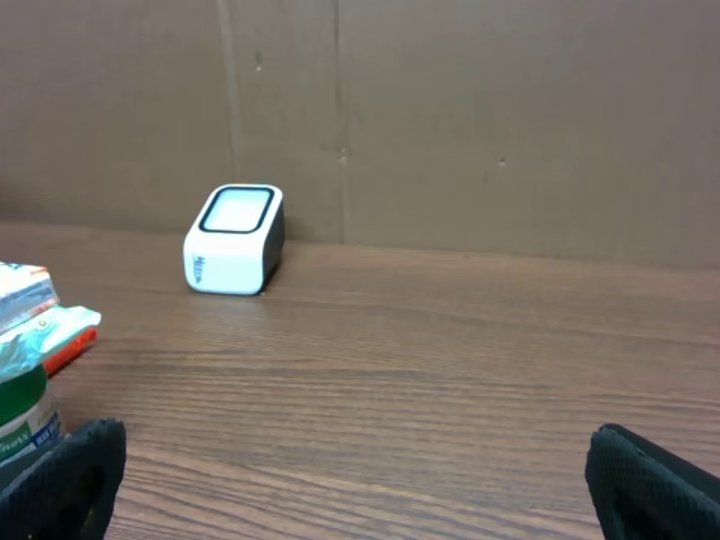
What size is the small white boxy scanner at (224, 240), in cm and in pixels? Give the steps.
Physical size ≈ 11.1 cm
Opposite edges: (185, 240), (284, 240)
Size in the image = 284 - 185 = 99 px
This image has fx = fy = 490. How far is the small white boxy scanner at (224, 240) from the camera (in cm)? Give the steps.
Distance = focal length * physical size / size in the image = 490 * 11.1 / 99 = 54.9 cm
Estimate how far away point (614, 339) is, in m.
0.44
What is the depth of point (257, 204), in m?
0.56
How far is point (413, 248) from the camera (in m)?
0.64
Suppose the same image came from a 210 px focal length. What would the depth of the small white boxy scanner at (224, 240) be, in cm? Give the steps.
Distance = focal length * physical size / size in the image = 210 * 11.1 / 99 = 23.5 cm
